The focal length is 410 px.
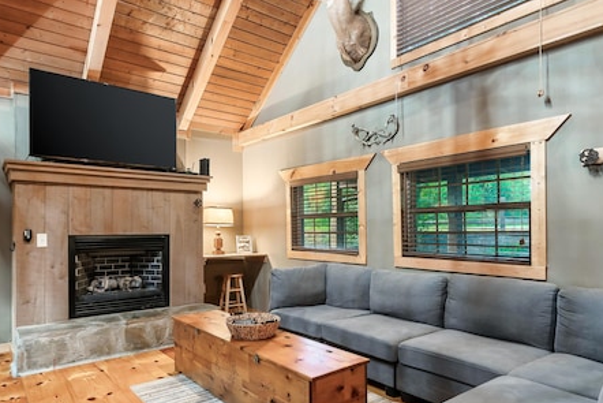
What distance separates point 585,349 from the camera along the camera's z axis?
2.39 metres

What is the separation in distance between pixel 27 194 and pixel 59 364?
5.09 feet

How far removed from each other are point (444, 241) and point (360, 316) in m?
0.99

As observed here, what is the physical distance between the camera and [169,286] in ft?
14.5

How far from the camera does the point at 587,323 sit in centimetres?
242

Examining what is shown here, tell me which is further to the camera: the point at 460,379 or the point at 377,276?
the point at 377,276

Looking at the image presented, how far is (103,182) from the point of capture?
161 inches

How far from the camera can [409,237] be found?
3.88 meters

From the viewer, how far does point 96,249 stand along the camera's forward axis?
13.3 feet

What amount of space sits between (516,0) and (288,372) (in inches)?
124

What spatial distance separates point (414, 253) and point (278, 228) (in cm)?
216

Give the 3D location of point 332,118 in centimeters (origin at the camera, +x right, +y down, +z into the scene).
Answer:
(35, -94, 472)

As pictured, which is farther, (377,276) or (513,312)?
(377,276)

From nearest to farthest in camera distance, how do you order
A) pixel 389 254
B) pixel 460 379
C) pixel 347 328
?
pixel 460 379 → pixel 347 328 → pixel 389 254

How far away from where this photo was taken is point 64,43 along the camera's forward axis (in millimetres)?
4258

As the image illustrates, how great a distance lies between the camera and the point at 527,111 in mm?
3077

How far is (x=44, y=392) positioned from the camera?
117 inches

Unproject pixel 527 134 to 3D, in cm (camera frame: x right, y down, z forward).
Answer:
(164, -48, 305)

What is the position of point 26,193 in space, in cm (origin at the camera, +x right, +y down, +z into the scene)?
(-251, -7, 369)

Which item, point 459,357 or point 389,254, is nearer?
point 459,357

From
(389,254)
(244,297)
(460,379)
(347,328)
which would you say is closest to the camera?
(460,379)

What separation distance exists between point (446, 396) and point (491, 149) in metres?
1.88

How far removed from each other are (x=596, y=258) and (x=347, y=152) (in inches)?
99.2
